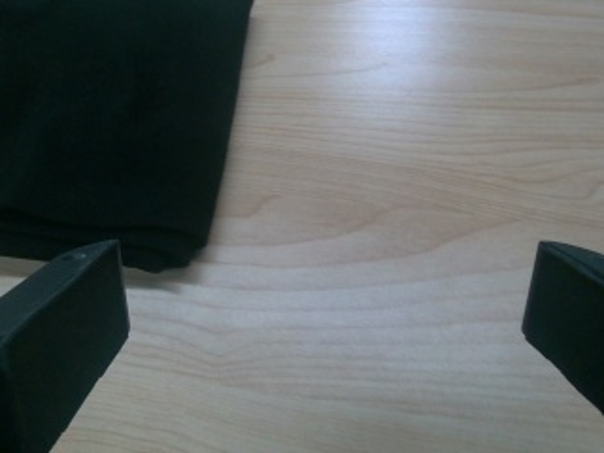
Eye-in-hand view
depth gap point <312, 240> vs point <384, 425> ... 0.03 metres
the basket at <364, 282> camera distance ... Not in the image
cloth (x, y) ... <70, 121>
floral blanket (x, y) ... Floral blanket not found
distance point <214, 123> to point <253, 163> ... 0.03 metres
